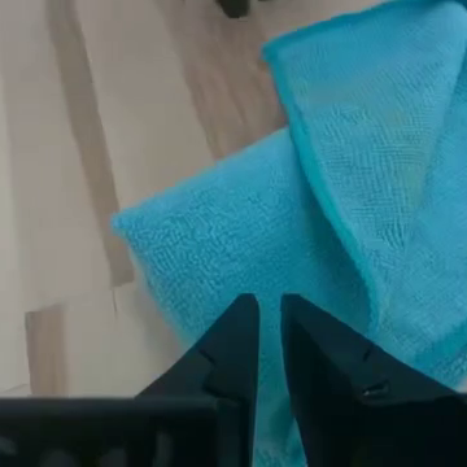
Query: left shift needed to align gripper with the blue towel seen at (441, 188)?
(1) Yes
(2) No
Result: (2)
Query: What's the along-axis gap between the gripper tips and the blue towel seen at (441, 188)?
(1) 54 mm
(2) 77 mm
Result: (1)
